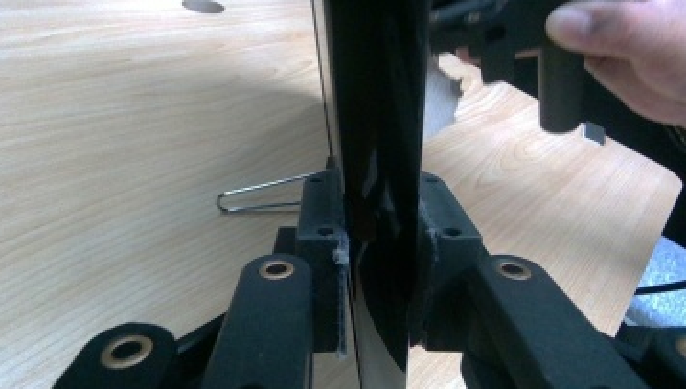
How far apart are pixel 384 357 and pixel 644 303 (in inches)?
55.83

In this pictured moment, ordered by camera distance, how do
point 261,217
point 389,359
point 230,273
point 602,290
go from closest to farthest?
point 389,359
point 230,273
point 261,217
point 602,290

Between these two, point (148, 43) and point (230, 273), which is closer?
point (230, 273)

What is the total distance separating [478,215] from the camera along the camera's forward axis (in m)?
0.31

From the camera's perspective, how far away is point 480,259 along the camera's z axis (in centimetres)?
7.9

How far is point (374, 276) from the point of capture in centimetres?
8.5

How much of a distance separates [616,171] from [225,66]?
393 mm

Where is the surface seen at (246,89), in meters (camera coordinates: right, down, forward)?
(-0.087, -0.094, 0.368)

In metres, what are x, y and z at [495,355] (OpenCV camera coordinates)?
(0.025, 0.026, 0.069)

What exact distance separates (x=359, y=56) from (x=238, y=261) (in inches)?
7.18

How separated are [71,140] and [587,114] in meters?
1.26

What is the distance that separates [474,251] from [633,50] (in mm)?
175

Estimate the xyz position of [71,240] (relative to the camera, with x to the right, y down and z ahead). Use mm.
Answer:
(-140, 24, 210)

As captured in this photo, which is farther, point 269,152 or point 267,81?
point 267,81

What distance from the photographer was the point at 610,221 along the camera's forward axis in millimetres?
342

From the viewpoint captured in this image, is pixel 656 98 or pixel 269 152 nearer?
pixel 656 98

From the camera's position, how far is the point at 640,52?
193 mm

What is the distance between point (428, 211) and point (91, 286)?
179 millimetres

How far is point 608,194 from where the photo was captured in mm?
373

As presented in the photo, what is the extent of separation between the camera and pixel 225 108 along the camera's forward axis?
33.5 cm

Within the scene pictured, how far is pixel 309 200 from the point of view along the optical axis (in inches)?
3.74

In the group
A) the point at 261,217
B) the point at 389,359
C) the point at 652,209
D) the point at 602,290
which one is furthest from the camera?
the point at 652,209

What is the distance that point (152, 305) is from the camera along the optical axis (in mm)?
194
